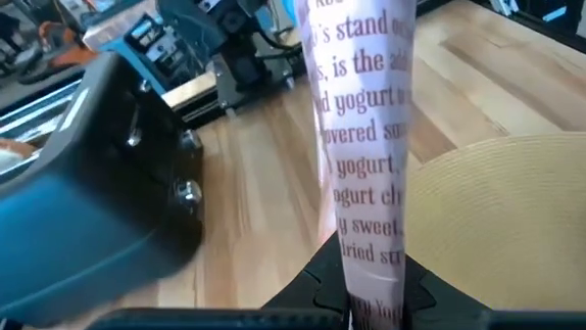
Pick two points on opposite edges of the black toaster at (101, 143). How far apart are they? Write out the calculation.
True size ~ 28.8 cm
Endpoints: (101, 55), (101, 302)
Apparent size = 302 - 55 = 247 px
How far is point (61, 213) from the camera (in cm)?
27.5
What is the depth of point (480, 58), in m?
0.42
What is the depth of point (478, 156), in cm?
33.0
